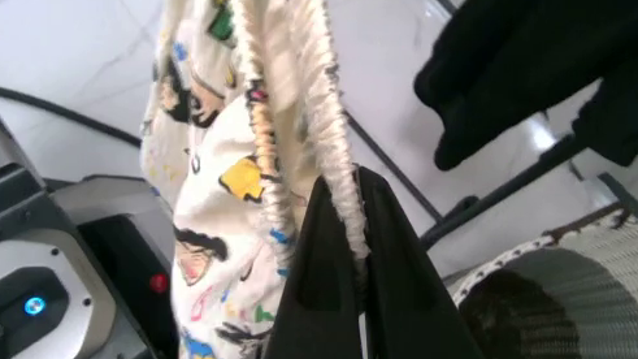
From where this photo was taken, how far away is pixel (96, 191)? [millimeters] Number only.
678
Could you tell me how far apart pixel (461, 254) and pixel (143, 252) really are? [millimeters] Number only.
765
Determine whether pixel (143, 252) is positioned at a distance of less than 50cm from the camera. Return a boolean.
False
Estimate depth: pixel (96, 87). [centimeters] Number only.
101.1
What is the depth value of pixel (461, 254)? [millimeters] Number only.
1069
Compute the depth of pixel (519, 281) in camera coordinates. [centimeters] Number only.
90.1
